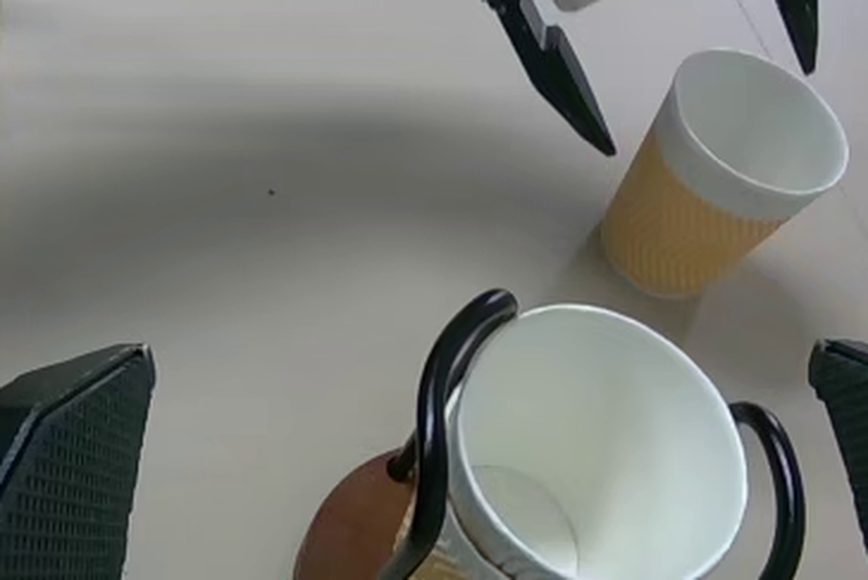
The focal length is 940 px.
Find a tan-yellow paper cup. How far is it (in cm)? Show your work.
Location: (668, 220)
Opposite edges: (674, 295), (785, 73)
Span in pixels = √((785 - 674)² + (295 - 73)²) = 248 px
True span ≈ 10.0 cm
Distance = focal length · true span / span in pixels = 940 · 10.0 / 248 = 37.9 cm
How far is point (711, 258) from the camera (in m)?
0.378
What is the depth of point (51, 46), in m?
0.399
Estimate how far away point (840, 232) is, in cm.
45.5
